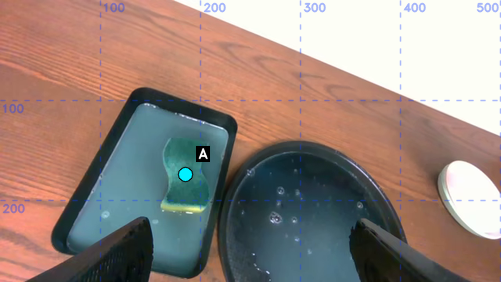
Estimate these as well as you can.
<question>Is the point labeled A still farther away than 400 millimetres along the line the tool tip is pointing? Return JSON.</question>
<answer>{"value": false}</answer>
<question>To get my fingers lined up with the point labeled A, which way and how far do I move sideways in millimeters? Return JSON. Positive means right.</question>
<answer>{"right_mm": -104}</answer>
